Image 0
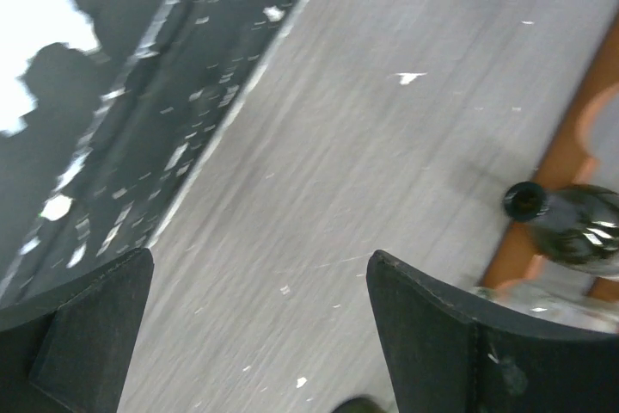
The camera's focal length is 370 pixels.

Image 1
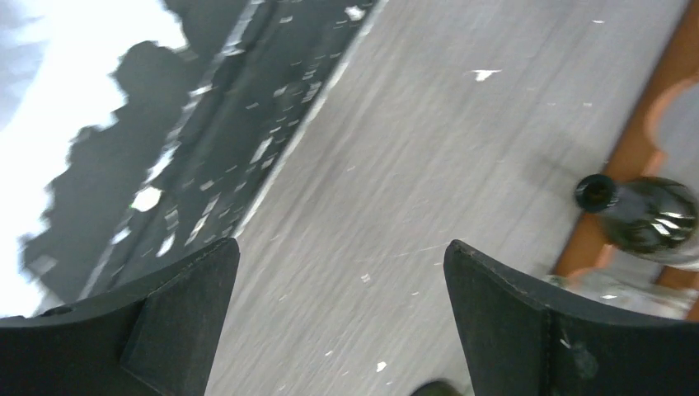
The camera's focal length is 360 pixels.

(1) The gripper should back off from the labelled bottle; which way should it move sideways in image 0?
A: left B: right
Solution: A
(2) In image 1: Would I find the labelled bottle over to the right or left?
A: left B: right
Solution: B
